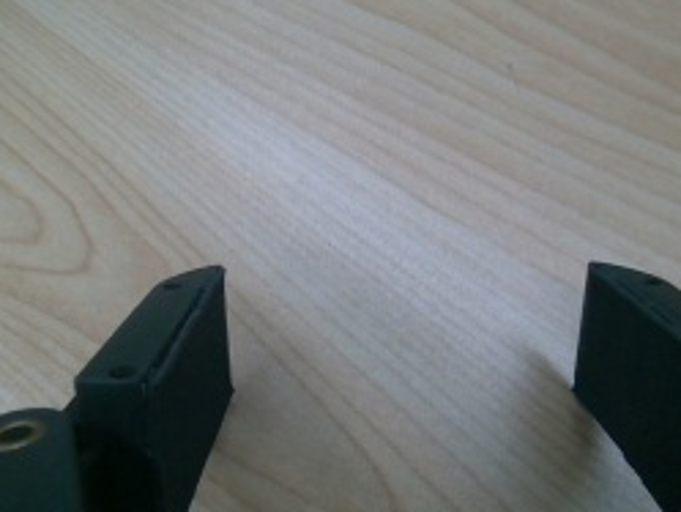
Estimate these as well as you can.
Question: Is it more than 30 centimetres from the camera to the spot at pixel <392, 135>? Write 1 for yes and 0 for no.
Answer: 0

Question: Now determine: the spot at pixel <151, 15> or the spot at pixel <105, 365>, which is farther from the camera? Answer in a sentence.
Answer: The farther one is the spot at pixel <151, 15>.

Question: How far do you reckon the spot at pixel <105, 365> is from the spot at pixel <151, 15> in cm? Answer in a sentence.
Answer: I get 12.4 centimetres.

Question: What's the camera depth reading for the spot at pixel <64, 209> in cm? Tell me briefly.
Answer: Approximately 12.8 centimetres.

Question: what is distance of the spot at pixel <135, 357> to the camera
Give it in cm. Tell me briefly.
Answer: Approximately 6.6 centimetres.

Question: Give me the range from the camera to the spot at pixel <616, 299>. Give it in cm. Tell me briefly.
Answer: Depth: 8.1 centimetres.

Question: Under 8 centimetres from the camera, the spot at pixel <307, 370>? Write 1 for yes and 0 for no.
Answer: 0

